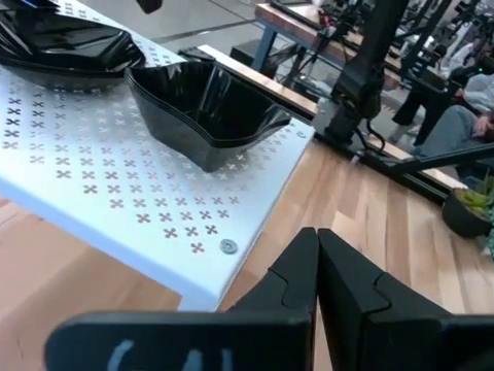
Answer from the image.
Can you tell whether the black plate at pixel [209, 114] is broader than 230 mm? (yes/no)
No
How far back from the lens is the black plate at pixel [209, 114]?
Roughly 27.2 cm from the viewpoint.
